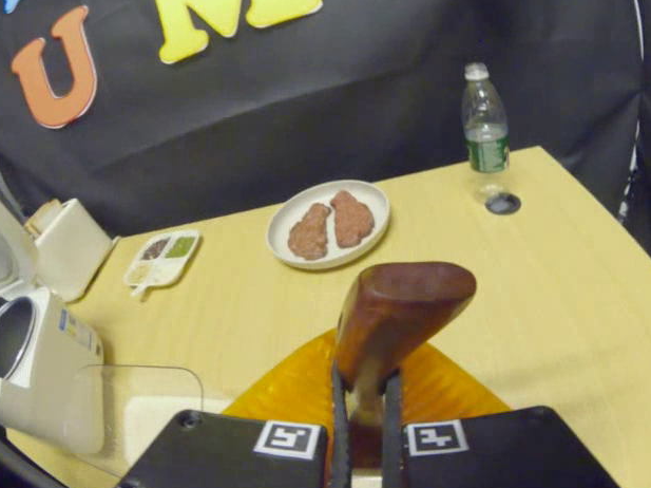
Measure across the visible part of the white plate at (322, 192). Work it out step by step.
Physical span ≈ 20.3 cm
Edges: (268, 245), (388, 205)
Span in the image = √((388 - 268)² + (245 - 205)²) = 126 px
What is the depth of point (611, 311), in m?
0.269
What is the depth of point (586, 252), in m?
0.348
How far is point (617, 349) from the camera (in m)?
0.229
